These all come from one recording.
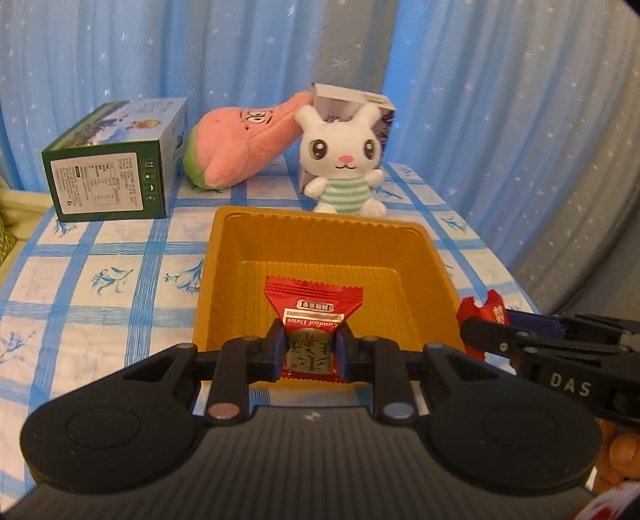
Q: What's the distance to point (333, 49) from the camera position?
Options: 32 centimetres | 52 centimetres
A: 52 centimetres
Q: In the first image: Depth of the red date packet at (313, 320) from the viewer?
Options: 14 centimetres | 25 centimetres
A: 14 centimetres
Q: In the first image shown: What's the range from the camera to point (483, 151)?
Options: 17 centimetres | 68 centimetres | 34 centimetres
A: 68 centimetres
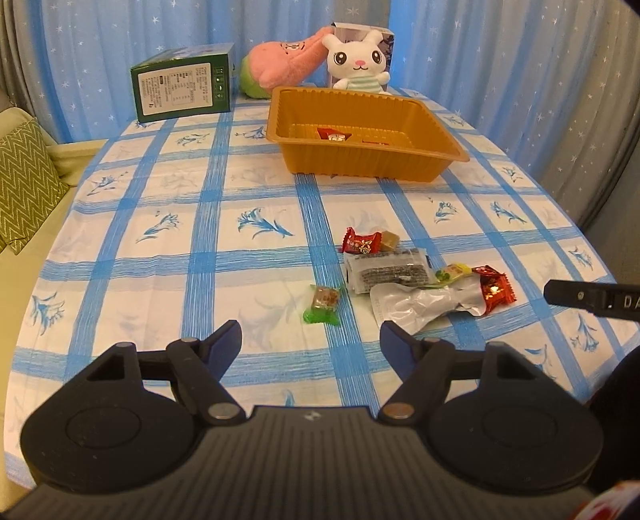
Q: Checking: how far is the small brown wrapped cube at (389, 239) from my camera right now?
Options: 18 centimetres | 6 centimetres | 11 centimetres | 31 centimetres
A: 31 centimetres
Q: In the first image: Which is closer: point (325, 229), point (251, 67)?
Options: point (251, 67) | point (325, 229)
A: point (325, 229)
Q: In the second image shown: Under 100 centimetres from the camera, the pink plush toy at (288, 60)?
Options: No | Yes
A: Yes
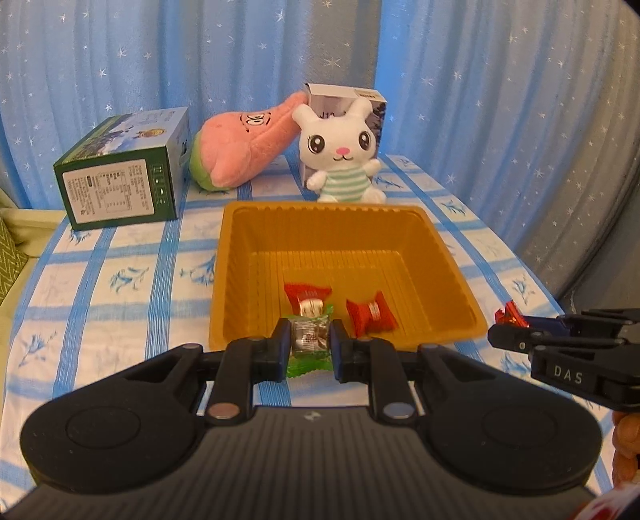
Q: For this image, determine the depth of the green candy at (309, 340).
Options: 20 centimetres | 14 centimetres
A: 14 centimetres
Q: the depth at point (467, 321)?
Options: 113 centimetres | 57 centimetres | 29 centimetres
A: 29 centimetres
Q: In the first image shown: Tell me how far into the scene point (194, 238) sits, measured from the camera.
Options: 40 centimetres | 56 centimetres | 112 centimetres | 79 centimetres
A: 40 centimetres
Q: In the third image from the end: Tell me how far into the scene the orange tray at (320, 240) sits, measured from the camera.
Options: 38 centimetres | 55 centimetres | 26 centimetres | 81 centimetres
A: 38 centimetres
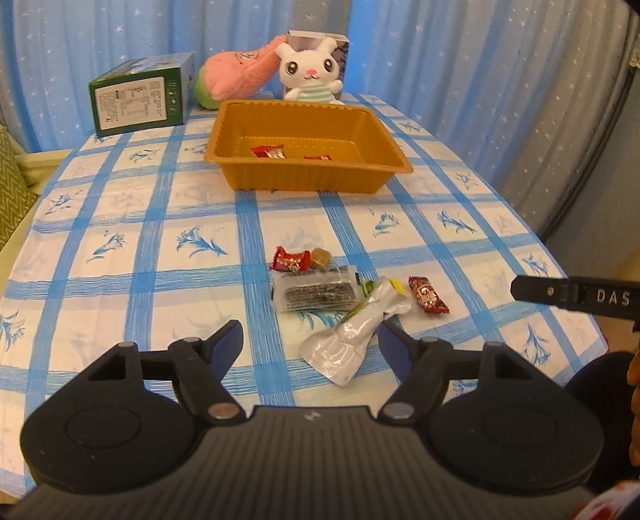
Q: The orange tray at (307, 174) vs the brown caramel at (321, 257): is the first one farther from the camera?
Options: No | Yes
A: Yes
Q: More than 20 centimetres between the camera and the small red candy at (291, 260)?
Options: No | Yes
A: Yes
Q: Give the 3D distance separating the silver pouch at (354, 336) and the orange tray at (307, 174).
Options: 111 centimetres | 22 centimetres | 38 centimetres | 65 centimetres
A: 22 centimetres
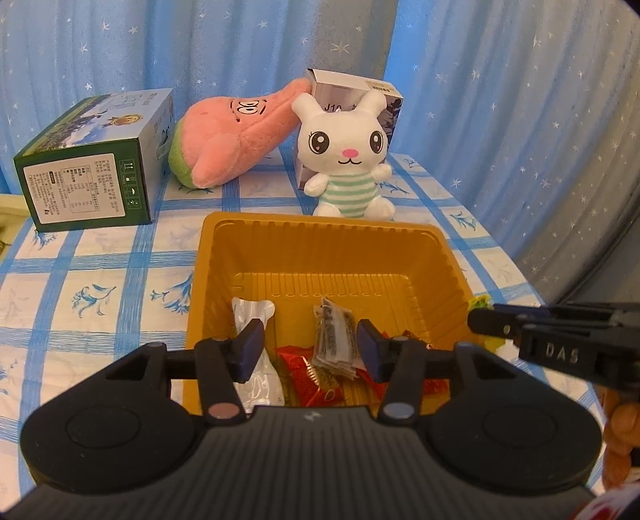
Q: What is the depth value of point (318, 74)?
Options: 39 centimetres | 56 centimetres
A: 39 centimetres
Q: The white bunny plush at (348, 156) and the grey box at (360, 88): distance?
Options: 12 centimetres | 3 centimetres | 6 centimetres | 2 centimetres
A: 12 centimetres
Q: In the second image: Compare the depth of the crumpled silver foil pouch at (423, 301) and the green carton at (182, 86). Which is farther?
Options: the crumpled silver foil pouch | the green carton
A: the green carton
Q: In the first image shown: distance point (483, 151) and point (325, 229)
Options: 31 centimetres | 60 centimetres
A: 60 centimetres
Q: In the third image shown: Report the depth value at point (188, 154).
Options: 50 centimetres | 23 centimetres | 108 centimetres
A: 50 centimetres
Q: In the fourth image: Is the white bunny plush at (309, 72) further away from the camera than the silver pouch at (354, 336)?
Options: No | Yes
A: Yes
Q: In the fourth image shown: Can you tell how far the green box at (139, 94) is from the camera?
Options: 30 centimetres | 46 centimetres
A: 46 centimetres
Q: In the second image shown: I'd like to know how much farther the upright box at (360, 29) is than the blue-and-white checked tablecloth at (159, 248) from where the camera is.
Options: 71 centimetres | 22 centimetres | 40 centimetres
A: 22 centimetres
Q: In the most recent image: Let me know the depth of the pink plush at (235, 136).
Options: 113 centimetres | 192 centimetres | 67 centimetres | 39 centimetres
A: 39 centimetres
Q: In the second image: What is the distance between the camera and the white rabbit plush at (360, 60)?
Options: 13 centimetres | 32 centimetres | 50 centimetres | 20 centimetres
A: 50 centimetres
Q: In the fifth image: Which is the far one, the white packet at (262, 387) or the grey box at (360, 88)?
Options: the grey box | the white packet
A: the grey box
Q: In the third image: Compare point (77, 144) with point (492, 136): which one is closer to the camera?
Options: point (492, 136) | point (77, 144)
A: point (77, 144)
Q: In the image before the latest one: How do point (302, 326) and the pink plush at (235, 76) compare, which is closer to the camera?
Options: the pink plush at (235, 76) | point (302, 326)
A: point (302, 326)
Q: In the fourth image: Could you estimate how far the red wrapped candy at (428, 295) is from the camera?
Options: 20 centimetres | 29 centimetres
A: 29 centimetres
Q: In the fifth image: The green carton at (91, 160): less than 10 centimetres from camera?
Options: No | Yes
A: No
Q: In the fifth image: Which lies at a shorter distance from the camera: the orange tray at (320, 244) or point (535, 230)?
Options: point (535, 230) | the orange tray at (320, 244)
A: the orange tray at (320, 244)
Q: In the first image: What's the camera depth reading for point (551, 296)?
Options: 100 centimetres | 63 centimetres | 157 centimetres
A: 100 centimetres
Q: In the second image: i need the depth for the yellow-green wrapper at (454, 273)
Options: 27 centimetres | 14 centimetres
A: 27 centimetres
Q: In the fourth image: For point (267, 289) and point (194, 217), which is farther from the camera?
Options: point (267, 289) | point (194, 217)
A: point (194, 217)
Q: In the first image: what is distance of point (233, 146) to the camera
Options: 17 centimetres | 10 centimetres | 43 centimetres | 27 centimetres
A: 43 centimetres
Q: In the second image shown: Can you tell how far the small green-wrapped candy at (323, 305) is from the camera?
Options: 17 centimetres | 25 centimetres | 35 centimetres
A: 25 centimetres
